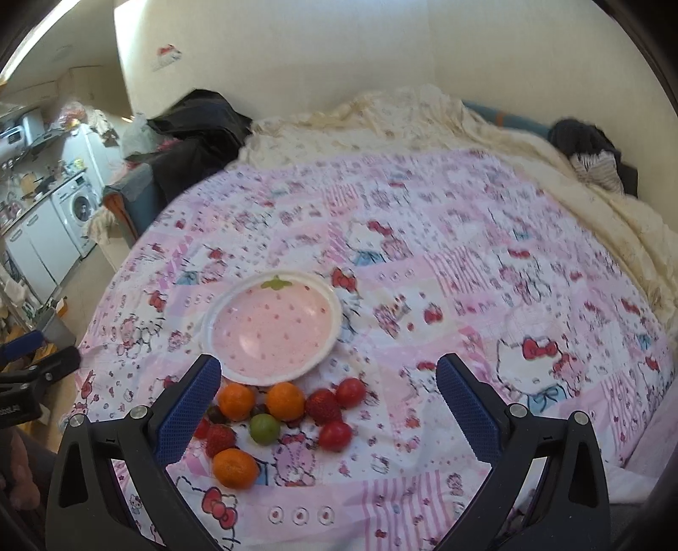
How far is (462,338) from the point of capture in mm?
289

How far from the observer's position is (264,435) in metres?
0.216

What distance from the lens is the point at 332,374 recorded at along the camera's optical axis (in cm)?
29.4

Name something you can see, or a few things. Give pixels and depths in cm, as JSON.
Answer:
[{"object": "green grape", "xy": [264, 428], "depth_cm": 22.0}, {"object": "bowl", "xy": [273, 328], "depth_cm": 36.2}]

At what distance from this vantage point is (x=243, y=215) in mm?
587

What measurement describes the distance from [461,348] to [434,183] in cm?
49.2

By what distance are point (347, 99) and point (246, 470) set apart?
171.6 cm

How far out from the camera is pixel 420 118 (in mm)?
1131

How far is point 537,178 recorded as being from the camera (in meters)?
0.553

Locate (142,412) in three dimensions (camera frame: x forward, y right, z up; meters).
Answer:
(0.062, -0.061, -0.043)

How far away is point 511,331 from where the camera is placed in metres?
0.275

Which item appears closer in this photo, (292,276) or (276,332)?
(276,332)

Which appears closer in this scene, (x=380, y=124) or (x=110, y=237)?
(x=110, y=237)

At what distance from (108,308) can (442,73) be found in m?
1.914

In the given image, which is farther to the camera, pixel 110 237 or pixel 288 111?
pixel 288 111

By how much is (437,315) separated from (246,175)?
756mm

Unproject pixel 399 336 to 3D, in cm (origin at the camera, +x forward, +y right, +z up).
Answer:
(32.1, 9.1, -7.0)

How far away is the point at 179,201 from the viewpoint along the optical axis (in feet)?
1.863
